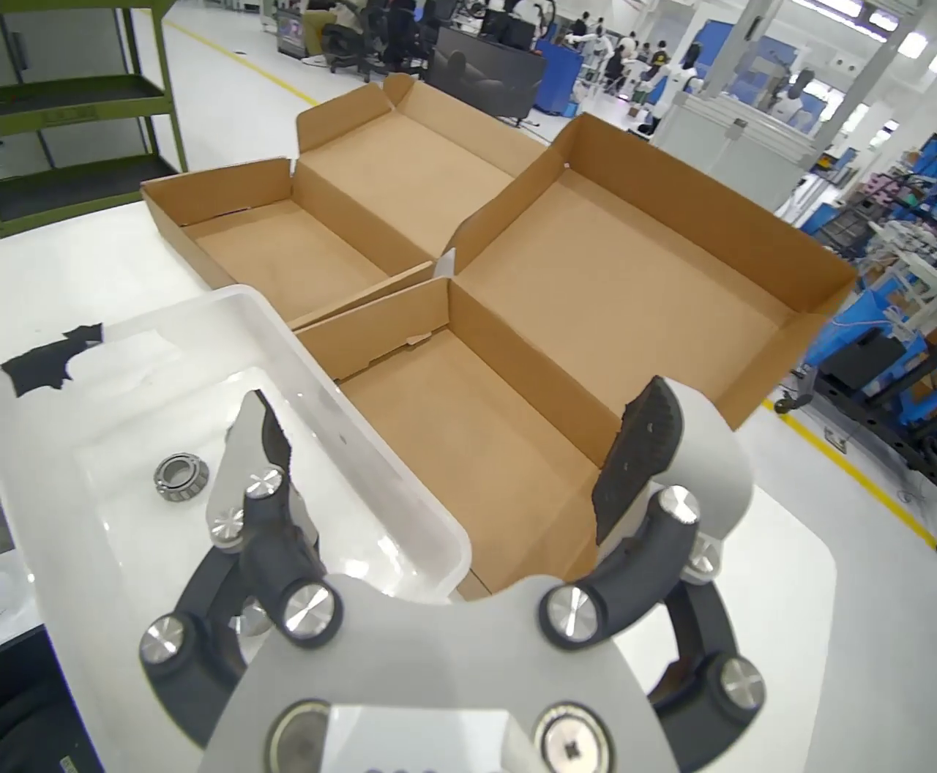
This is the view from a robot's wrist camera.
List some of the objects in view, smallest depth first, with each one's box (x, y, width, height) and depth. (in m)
- white plastic bin: [0, 285, 471, 487]; 0.242 m
- metal roller bearing: [154, 453, 55, 49]; 0.282 m
- open brown cardboard box: [297, 116, 558, 481]; 0.376 m
- open brown cardboard box: [143, 158, 291, 171]; 0.497 m
- open brown cardboard box: [296, 74, 249, 184]; 0.530 m
- white humanoid robot: [768, 70, 46, 54]; 1.762 m
- black office chair: [322, 0, 64, 83]; 3.015 m
- black office chair: [382, 0, 47, 75]; 3.173 m
- white humanoid robot: [564, 32, 50, 35]; 4.097 m

